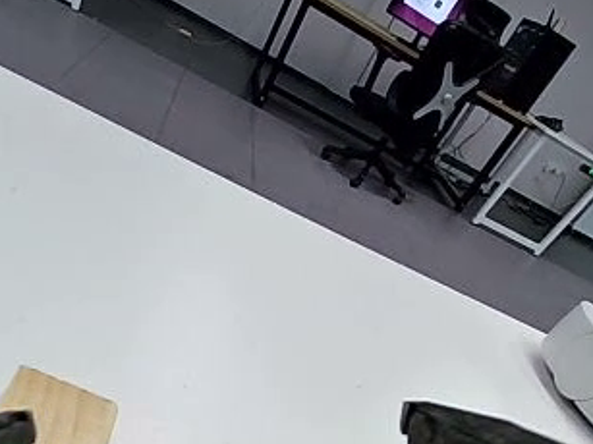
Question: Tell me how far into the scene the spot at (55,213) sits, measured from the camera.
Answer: The spot at (55,213) sits about 298 mm away.

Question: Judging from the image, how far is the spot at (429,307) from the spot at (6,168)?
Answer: About 291 mm.

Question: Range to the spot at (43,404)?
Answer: Around 167 mm.

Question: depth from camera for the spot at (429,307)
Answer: Maybe 431 mm.

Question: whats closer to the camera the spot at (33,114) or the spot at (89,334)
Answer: Going with the spot at (89,334).

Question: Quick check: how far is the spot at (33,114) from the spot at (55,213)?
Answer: Approximately 105 mm.

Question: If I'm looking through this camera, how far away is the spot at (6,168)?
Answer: 310 mm from the camera.

